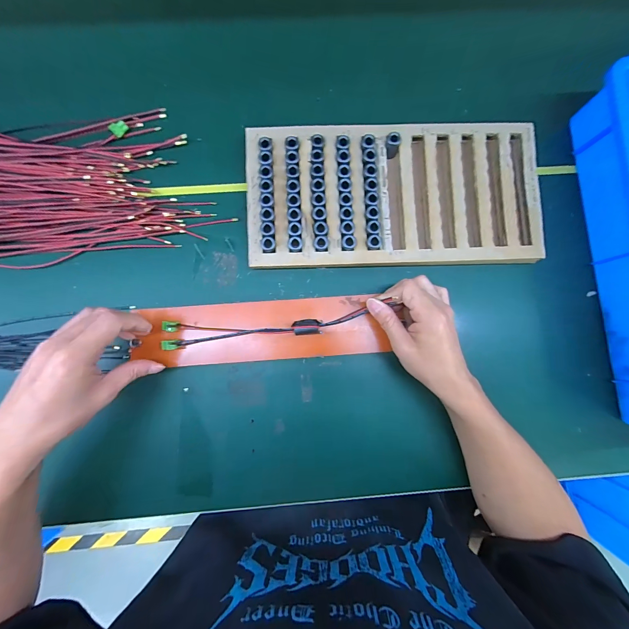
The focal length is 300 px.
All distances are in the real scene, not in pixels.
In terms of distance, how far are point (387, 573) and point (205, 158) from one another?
48.9 centimetres

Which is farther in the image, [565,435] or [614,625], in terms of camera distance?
[565,435]

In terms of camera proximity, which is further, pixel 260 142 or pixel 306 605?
pixel 260 142

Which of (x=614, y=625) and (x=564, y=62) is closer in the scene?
(x=614, y=625)

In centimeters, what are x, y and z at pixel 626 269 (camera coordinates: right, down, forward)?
(34.2, -5.0, 33.2)

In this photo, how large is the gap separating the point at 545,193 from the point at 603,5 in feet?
0.85

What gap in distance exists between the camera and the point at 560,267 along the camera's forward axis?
38.6 cm

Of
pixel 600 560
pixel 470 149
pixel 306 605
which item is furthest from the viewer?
pixel 470 149

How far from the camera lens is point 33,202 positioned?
0.37 meters

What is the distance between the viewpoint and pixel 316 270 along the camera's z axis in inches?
15.09

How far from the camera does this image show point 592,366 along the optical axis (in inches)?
14.78

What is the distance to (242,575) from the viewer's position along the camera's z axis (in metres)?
0.27

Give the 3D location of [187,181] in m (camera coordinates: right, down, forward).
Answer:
(-0.163, -0.171, 0.388)

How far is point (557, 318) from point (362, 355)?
25.6cm

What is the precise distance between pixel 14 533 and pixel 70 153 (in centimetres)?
40.3

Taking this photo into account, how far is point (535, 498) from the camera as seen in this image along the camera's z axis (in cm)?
30.3

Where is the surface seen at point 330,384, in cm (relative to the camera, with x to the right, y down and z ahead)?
(2.0, 8.6, 37.4)

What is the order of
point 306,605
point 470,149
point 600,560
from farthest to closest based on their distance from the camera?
1. point 470,149
2. point 600,560
3. point 306,605

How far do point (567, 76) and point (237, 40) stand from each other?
0.43 metres

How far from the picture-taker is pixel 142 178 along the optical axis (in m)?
0.38

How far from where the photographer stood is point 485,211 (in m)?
0.37

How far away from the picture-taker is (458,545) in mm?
297

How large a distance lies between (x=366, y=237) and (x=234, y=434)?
11.28 inches
